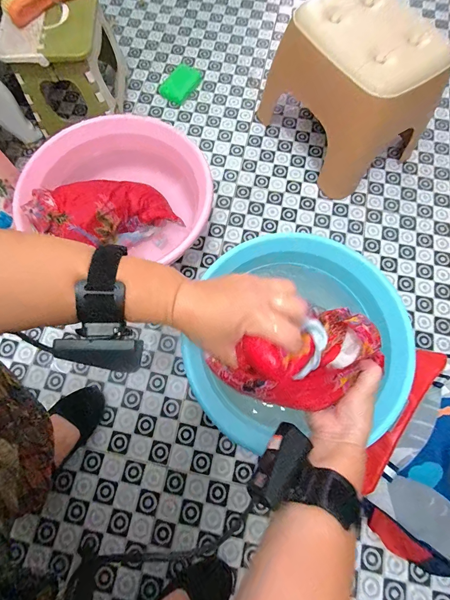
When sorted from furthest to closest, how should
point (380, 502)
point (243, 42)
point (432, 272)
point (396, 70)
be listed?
point (243, 42) > point (432, 272) > point (396, 70) > point (380, 502)

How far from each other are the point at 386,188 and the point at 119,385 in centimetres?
72.9

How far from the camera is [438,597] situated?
47.4 cm

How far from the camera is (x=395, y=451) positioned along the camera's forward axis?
0.47 meters

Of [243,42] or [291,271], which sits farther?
[243,42]

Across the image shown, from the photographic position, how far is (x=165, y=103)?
77.4 centimetres

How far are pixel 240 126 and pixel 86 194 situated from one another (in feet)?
1.43

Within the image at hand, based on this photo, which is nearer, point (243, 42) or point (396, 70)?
point (396, 70)

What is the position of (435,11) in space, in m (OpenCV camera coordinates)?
(0.634, -0.870, 0.890)

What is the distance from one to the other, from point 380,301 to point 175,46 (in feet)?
2.91

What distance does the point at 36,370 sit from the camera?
0.57 metres

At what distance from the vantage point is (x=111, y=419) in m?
0.55

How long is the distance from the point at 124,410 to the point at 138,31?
1029 millimetres

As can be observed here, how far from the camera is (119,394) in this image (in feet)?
1.84

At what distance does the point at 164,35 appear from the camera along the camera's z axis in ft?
2.78

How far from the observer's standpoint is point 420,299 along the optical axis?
61.5 centimetres

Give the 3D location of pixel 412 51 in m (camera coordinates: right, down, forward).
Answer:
(0.329, -0.435, 0.519)

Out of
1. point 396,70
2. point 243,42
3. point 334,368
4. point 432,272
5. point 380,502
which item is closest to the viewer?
point 334,368

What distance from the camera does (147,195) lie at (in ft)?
1.88

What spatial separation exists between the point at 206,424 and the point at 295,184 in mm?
559

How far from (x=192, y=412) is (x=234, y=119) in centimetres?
70.4

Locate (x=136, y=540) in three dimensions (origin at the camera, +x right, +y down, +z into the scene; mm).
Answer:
(-144, 394, 497)

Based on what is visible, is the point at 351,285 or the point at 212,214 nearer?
the point at 351,285
